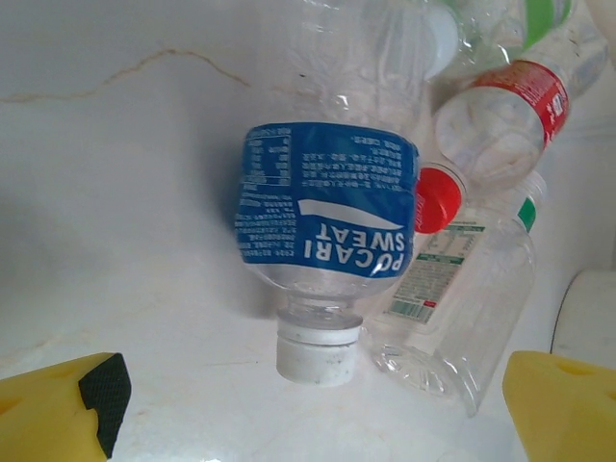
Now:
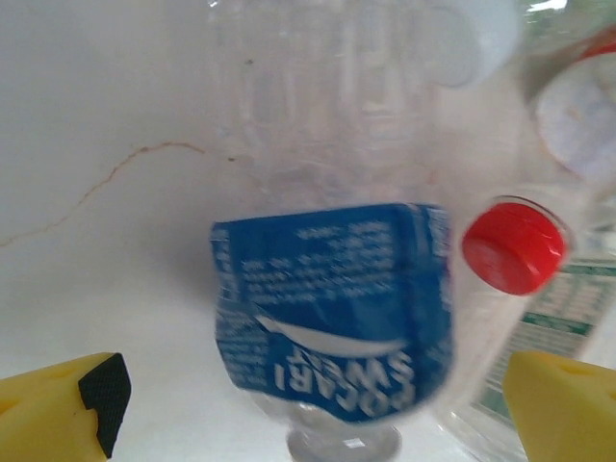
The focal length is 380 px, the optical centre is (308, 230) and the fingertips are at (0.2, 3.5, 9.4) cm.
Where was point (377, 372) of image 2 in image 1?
[390, 241]
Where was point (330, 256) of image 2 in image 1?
[371, 158]
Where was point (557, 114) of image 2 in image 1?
[449, 123]
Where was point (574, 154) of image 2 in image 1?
[453, 153]
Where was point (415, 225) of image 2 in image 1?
[413, 155]
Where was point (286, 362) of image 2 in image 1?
[315, 239]
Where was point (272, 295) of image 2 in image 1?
[325, 180]
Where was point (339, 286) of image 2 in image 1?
[372, 180]
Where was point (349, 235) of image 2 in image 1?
[383, 147]
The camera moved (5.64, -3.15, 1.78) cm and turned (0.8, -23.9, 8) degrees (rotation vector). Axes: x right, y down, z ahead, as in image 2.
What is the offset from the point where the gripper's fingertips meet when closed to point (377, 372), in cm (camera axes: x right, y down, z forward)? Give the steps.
Same point in image 1: (390, 241)
Lens distortion: small
With the camera's turn undone = (390, 241) rotated by (-0.8, 23.9, -8) degrees = (586, 223)
Shift in x = 586 - 377 = 209 px
Pixels from centre = 586 - 308 = 278 px
Depth = (focal length · move right - pixels from centre · move ahead) / shift = (380 · 5.64 - 278 · 1.78) / 209 = (2143.2 - 494.84) / 209 = 1648.36 / 209 = 7.9 cm
Right of the camera = (x - centre x) · depth / focal length = (377 - 308) · 7.9 / 380 = 1.4 cm
Down from the camera = (y - centre y) · depth / focal length = (372 - 230) · 7.9 / 380 = 3.0 cm
From the fingertips = (right, down, depth) - fingertips = (1.4, 3.0, 7.9) - (0.2, 3.5, 9.4) = (1.2, -0.5, -1.5) cm
If I closed now, would that point be between the fingertips? maybe
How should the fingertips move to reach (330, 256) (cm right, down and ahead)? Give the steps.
Same point in image 1: (371, 158)
Lens distortion: small
With the camera's turn undone = (371, 158) rotated by (-0.8, 23.9, -8) degrees = (543, 130)
Shift in x = 543 - 330 = 213 px
Pixels from centre = 543 - 308 = 235 px
Depth = (focal length · move right - pixels from centre · move ahead) / shift = (380 · 5.64 - 235 · 1.78) / 213 = (2143.2 - 418.3) / 213 = 1724.9 / 213 = 8.1 cm
Right of the camera = (x - centre x) · depth / focal length = (330 - 308) · 8.1 / 380 = 0.5 cm
Down from the camera = (y - centre y) · depth / focal length = (256 - 230) · 8.1 / 380 = 0.6 cm
From the fingertips = (right, down, depth) - fingertips = (0.5, 0.6, 8.1) - (0.2, 3.5, 9.4) = (0.3, -2.9, -1.3) cm
If I closed now, would that point be between the fingertips? no
